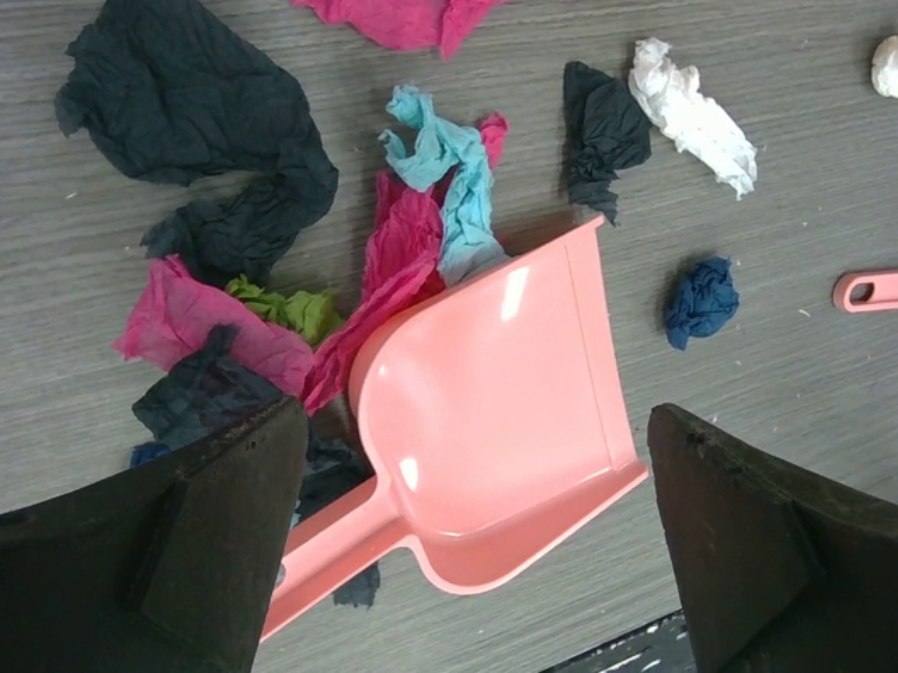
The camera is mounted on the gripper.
Prompt: How far does the pink plastic dustpan at column 494, row 407 sit from the gripper fingertips? Roughly is fine. Reply in plain English.
Response: 12cm.

